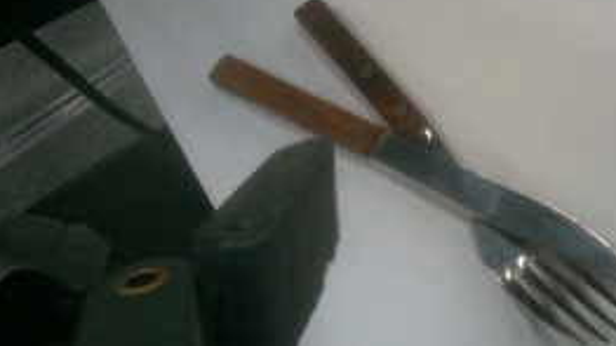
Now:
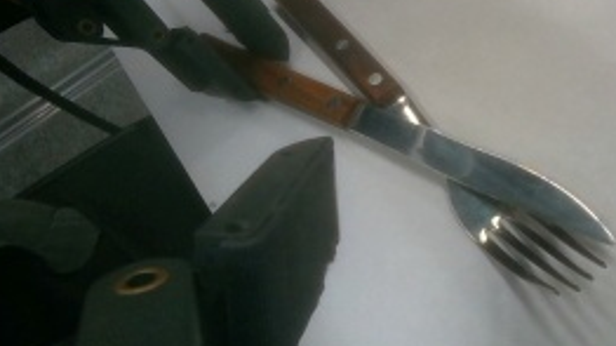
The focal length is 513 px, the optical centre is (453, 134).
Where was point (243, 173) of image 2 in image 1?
hidden
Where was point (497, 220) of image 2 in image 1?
[522, 260]
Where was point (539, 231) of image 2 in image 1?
[567, 276]
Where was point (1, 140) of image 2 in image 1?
[24, 139]
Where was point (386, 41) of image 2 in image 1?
[410, 68]
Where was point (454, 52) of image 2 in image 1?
[480, 82]
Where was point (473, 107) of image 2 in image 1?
[498, 139]
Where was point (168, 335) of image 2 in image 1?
on the gripper
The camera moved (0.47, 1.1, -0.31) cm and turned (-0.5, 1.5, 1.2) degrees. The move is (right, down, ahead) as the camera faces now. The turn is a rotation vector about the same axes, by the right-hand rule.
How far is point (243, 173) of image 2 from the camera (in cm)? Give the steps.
Same point in image 1: hidden, so can't triangulate
Estimated depth ≈ 20.8 cm
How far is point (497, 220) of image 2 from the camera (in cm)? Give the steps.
Same point in image 1: (522, 260)
Lens distortion: small
Without the rotation = (522, 260) rotated by (0.5, -1.5, -1.2) degrees = (511, 254)
Parallax in y = 254 - 220 = 34 px
Pixels from centre = 254 - 134 = 120 px
Depth = (focal length · move down - pixels from centre · move ahead) / parallax = (513 · 1.1 - 120 · (-0.31)) / 34 = (564.3 - (-37.2)) / 34 = 601.5 / 34 = 17.7 cm
